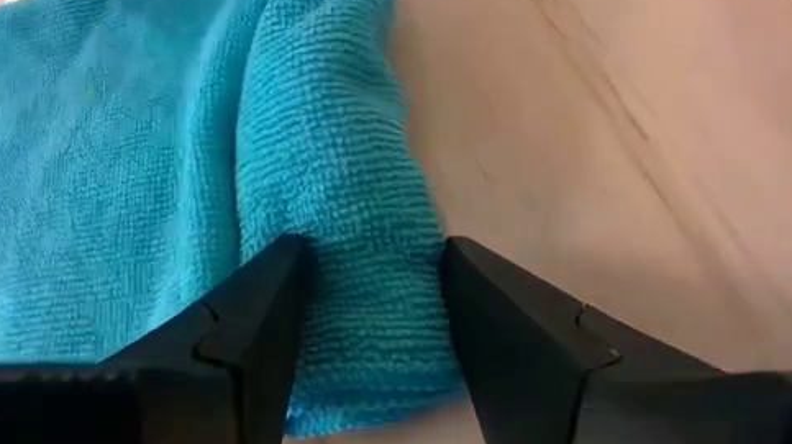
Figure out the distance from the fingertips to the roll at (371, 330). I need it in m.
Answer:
0.015
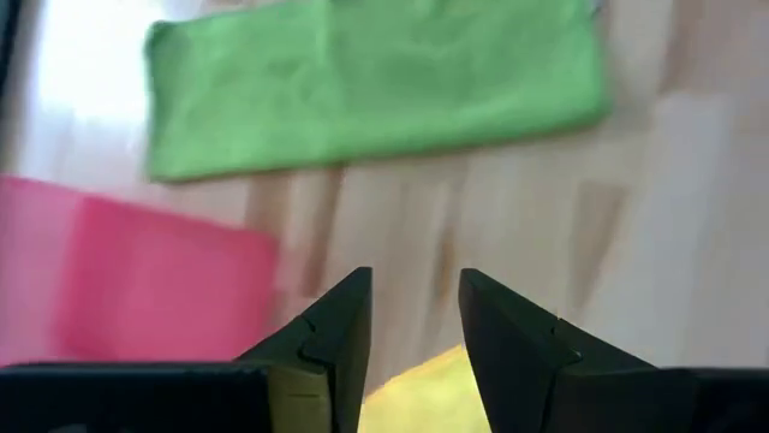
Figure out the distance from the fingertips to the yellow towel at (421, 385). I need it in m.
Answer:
0.226
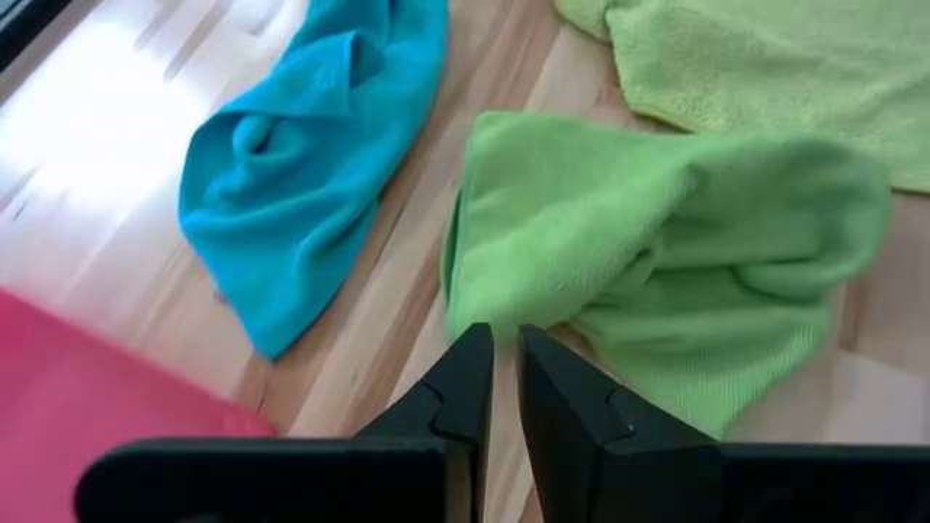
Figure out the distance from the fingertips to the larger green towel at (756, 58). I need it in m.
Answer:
0.343
